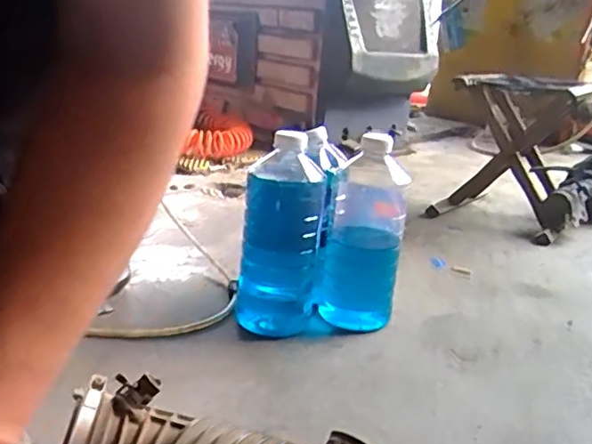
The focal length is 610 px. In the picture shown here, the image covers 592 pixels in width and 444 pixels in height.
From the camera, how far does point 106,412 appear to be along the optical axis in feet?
1.491

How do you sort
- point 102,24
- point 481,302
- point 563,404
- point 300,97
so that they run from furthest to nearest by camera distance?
point 300,97 > point 481,302 > point 563,404 > point 102,24

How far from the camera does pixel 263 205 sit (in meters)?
0.771

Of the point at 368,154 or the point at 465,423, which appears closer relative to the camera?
the point at 465,423

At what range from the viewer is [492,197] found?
4.967ft

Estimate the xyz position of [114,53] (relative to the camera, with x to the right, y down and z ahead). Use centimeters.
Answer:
(-10.4, -9.6, 34.7)

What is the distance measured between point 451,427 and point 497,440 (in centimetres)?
4.5

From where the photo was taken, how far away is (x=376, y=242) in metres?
0.818

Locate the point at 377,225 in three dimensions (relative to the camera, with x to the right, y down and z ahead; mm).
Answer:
(111, 5, 824)

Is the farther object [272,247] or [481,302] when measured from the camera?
[481,302]

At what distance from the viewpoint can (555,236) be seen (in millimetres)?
1258

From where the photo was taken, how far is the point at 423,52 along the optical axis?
1.792m

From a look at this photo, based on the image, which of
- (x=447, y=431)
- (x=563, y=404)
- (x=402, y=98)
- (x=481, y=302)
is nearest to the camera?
(x=447, y=431)

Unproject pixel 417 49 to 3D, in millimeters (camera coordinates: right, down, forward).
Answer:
(353, -500, 1784)

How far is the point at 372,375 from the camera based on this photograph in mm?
704

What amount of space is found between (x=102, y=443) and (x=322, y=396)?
0.886 feet

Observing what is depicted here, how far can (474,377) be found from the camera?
72.0 centimetres

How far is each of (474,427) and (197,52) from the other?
48.1 centimetres

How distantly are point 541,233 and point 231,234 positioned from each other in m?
0.631

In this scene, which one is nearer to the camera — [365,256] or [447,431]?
[447,431]

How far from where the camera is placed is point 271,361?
72.1 cm

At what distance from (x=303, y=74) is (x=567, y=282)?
1005 millimetres

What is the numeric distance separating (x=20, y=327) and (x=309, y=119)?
56.95 inches
